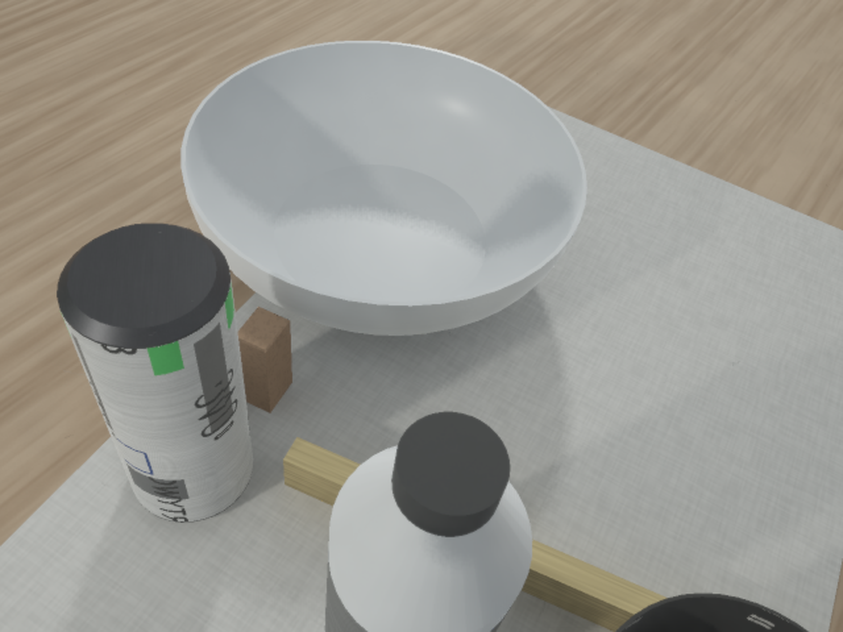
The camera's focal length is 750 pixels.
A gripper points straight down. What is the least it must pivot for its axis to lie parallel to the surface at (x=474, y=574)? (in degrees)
32 degrees
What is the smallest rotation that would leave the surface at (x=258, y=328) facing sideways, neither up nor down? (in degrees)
90 degrees
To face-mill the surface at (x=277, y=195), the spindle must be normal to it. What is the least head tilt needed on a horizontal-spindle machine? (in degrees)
57 degrees
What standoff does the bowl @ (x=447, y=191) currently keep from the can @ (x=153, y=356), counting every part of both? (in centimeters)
4.3 centimeters
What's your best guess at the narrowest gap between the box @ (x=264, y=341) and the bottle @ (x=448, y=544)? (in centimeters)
8.8 centimeters
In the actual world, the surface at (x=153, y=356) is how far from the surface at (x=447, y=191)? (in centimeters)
27.6 centimeters
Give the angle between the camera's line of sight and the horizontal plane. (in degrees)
50 degrees
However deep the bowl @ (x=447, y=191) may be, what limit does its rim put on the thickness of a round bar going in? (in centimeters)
20.7 centimeters
